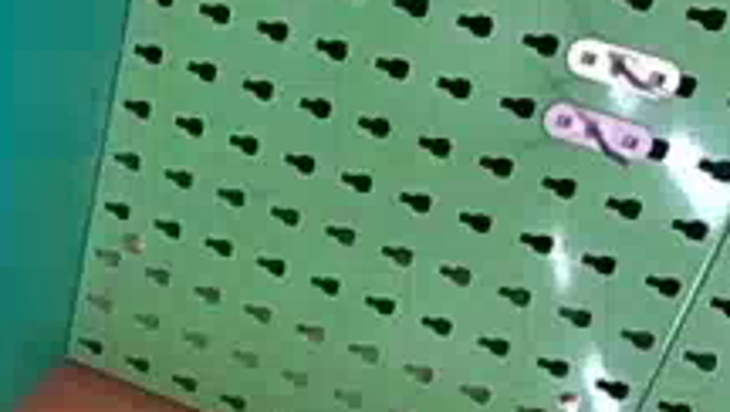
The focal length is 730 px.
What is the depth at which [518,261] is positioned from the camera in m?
0.62

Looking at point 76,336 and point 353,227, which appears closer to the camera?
point 353,227

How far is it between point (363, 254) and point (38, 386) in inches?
13.75

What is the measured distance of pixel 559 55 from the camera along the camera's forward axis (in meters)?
0.55

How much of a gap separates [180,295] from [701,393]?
0.46 meters

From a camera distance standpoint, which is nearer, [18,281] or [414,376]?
[18,281]

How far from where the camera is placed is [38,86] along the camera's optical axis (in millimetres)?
502

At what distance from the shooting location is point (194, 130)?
25.19 inches

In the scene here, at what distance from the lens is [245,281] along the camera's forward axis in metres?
0.67

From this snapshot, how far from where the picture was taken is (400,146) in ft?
1.97

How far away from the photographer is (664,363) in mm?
630

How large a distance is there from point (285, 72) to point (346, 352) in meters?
0.26

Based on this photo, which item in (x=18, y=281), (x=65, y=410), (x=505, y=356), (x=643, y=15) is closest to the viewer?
(x=643, y=15)

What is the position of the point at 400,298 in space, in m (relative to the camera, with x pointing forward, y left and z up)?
(0.651, -0.029, -0.080)

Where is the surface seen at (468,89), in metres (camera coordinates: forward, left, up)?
(0.581, -0.080, 0.093)

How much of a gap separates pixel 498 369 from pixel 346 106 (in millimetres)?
266

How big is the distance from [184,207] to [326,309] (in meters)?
0.16

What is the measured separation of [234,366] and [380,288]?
172 mm

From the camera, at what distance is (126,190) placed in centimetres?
66.0

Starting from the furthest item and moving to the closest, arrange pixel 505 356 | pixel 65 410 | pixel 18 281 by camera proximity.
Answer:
1. pixel 65 410
2. pixel 505 356
3. pixel 18 281

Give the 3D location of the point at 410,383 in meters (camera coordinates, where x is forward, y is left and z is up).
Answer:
(0.682, -0.039, -0.159)

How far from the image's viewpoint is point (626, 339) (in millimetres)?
628

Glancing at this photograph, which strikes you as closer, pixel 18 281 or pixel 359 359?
pixel 18 281
